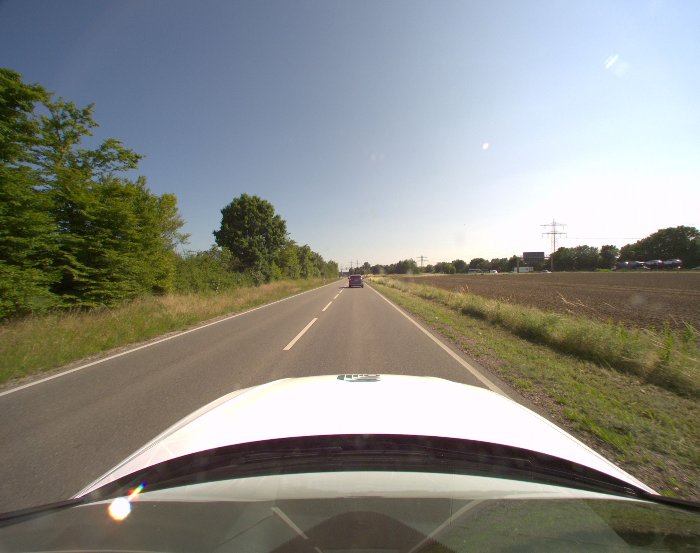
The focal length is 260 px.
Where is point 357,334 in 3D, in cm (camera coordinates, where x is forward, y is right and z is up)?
(679, 8, -151)

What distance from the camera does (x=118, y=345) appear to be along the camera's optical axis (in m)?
6.38

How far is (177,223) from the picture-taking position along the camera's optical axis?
13.5m

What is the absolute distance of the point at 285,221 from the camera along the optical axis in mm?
26451

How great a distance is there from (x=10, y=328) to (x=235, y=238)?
16.4 metres

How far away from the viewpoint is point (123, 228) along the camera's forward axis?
9203mm

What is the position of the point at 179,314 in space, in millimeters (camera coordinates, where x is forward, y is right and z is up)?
(9131, -6122, -1380)

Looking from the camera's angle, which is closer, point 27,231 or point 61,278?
point 27,231

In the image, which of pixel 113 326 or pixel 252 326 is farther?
pixel 252 326

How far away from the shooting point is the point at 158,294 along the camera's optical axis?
12.0 meters

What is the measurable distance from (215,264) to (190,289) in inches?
171

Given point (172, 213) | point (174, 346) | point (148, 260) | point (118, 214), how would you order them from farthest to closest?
point (172, 213) → point (148, 260) → point (118, 214) → point (174, 346)

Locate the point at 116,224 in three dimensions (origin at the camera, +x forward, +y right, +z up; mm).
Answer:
(8920, -8115, 1703)

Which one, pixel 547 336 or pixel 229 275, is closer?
pixel 547 336

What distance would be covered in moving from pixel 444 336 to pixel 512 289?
22.3m

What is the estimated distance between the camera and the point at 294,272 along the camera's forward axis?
42773mm

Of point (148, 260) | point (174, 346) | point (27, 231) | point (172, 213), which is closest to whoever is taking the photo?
point (174, 346)

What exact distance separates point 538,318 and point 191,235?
50.3ft

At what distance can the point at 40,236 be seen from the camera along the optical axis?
22.6 feet

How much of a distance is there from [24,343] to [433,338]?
934 cm

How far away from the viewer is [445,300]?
545 inches

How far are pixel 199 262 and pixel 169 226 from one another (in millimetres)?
5372

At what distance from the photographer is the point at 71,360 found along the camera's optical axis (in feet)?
17.2
